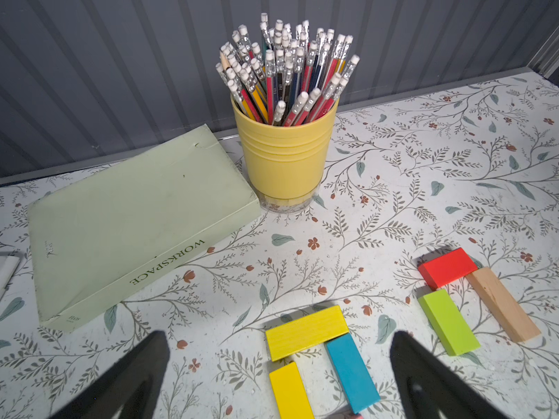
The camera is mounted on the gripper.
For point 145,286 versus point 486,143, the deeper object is point 486,143.
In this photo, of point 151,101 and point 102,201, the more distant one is point 151,101.
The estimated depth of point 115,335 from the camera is 0.277 m.
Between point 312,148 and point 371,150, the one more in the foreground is point 312,148.
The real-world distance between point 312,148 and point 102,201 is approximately 0.293 m.
